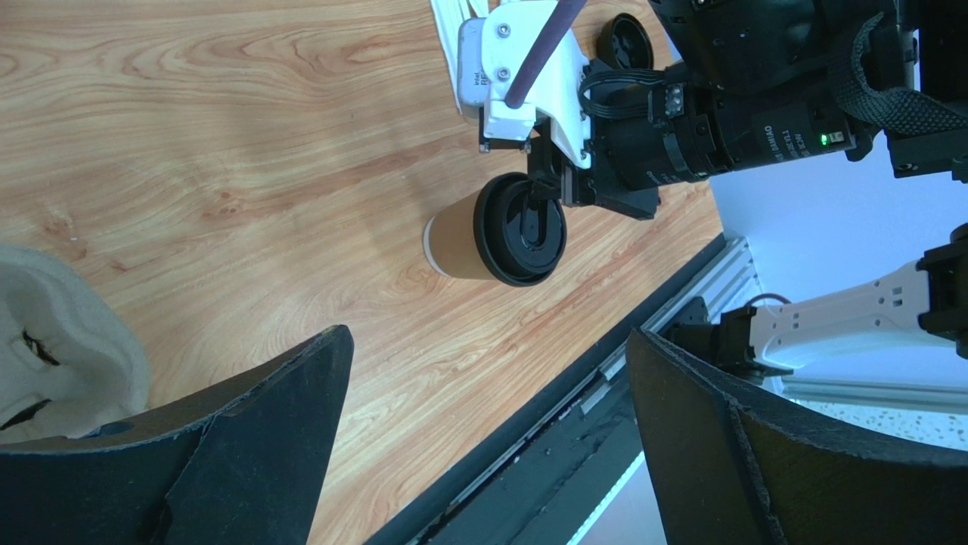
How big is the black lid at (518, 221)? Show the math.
True span ≈ 8.6 cm
Endpoints: (511, 173), (528, 285)
Span in the image = √((528 - 511)² + (285 - 173)²) = 113 px
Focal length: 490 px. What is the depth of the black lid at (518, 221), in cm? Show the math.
Depth = focal length · true span / span in the image = 490 · 8.6 / 113 = 37.3 cm
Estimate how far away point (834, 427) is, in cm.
7.8
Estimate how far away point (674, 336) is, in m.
0.65
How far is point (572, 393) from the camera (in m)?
0.55
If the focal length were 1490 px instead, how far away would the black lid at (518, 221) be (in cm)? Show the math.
Depth = focal length · true span / span in the image = 1490 · 8.6 / 113 = 113.4 cm
